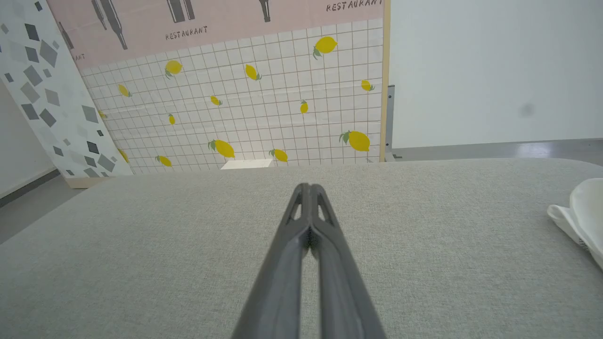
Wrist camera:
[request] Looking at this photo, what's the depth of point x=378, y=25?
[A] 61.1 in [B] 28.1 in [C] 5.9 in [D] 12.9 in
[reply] B
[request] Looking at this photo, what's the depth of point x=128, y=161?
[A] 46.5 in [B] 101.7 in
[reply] A
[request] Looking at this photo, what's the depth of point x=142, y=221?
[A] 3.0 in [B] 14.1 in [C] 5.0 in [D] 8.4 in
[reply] B
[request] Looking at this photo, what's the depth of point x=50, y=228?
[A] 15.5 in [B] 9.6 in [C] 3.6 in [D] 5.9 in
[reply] A
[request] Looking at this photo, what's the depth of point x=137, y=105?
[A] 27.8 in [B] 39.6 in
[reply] B
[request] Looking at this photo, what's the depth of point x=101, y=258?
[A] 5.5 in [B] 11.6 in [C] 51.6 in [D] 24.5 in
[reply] B
